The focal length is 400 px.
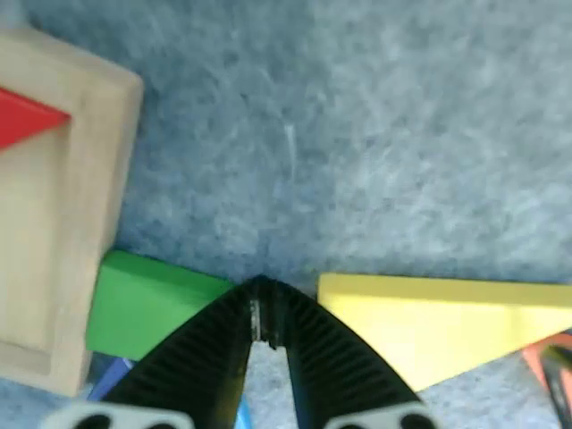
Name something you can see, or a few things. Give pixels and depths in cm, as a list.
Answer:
- yellow triangle (429, 326): 10.9 cm

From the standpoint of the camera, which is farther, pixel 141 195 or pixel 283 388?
pixel 283 388

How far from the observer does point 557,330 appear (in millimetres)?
106

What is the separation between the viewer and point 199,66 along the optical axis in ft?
0.268

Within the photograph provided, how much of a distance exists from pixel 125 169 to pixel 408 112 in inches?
2.54

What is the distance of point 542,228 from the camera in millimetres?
97

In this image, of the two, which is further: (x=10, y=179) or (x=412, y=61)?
(x=10, y=179)

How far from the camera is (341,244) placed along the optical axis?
105mm

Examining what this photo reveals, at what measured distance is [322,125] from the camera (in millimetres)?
87

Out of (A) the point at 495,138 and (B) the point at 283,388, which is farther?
(B) the point at 283,388

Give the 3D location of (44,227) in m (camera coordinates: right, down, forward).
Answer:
(-0.065, 0.003, 0.105)

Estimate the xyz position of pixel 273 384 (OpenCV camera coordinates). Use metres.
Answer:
(-0.008, 0.061, 0.145)

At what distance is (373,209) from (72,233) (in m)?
0.073

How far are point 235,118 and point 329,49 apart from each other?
24 millimetres

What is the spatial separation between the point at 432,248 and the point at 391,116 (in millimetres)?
38

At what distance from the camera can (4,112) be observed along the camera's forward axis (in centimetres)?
8.0

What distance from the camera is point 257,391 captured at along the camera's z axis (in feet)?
0.485

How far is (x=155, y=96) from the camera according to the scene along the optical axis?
8.6 cm
